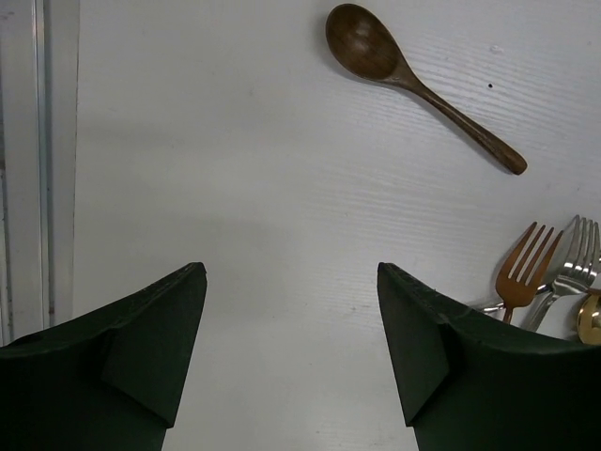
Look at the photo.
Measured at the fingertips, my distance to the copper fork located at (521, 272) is 19.8 centimeters.
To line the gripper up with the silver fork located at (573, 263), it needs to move 20.1 centimeters to the right.
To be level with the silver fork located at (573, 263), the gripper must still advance 6.4 centimeters.
